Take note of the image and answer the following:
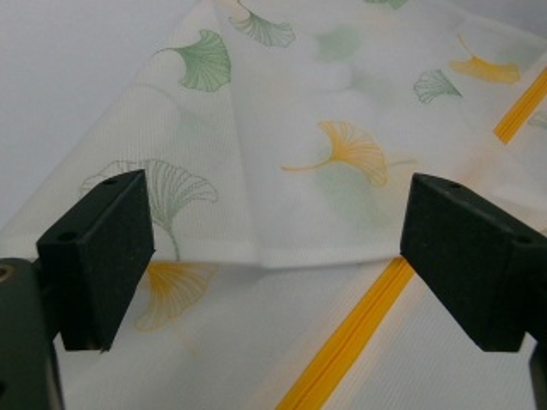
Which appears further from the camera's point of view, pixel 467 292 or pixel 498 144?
pixel 498 144

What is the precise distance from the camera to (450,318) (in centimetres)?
16.7

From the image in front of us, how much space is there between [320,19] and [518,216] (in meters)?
0.204

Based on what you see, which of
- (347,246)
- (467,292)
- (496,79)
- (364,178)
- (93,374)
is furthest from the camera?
(496,79)

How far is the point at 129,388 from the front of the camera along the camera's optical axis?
5.32 inches

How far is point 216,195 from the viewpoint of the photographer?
17.1 cm

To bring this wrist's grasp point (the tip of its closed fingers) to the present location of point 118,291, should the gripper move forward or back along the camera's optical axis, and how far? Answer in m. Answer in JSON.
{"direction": "back", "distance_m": 0.026}

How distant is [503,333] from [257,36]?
260 mm

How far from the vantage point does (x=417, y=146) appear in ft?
0.742

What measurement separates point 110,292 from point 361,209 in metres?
0.143

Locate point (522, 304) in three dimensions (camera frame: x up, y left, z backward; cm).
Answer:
(-2.0, -4.9, -7.6)

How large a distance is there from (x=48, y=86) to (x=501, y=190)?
280 millimetres

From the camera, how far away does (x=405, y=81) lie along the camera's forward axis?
0.858ft

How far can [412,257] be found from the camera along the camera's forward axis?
0.103 meters

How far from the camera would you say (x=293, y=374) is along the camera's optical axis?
14.5 centimetres

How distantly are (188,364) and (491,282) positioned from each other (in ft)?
0.364

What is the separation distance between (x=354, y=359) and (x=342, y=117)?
0.145 metres

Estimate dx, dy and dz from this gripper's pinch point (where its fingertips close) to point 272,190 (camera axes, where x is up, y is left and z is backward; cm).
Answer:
(0.3, -0.1, -8.9)

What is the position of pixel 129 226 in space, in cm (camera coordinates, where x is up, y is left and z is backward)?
(-0.5, 3.6, -8.9)

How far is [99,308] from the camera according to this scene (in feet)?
0.240

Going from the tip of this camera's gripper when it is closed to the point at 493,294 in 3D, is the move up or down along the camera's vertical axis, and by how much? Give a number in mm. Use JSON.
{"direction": "down", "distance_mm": 23}

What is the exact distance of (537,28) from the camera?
12.63 inches

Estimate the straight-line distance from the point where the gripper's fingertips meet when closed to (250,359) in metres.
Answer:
0.077

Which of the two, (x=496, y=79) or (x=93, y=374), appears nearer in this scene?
(x=93, y=374)

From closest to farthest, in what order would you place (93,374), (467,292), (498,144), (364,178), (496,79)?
(467,292)
(93,374)
(364,178)
(498,144)
(496,79)

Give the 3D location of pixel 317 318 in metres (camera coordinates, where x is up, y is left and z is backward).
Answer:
(-0.048, -0.018, -0.159)
